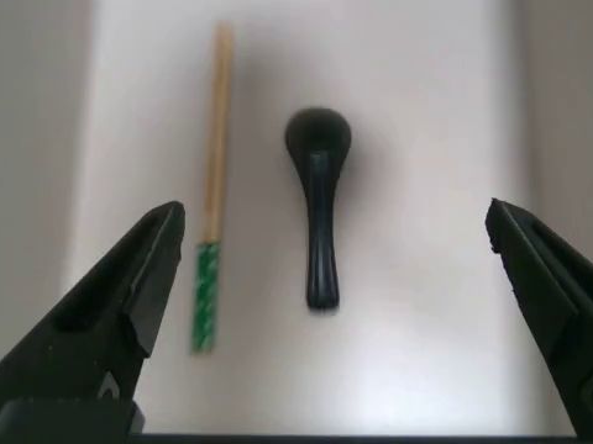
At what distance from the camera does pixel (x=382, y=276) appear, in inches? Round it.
11 in
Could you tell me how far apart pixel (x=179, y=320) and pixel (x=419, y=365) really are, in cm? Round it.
17 cm
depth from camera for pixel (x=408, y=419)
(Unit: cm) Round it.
27 cm
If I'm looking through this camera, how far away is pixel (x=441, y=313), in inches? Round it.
11 in
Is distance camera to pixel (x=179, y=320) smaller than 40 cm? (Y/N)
Y
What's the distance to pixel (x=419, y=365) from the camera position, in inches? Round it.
11 in
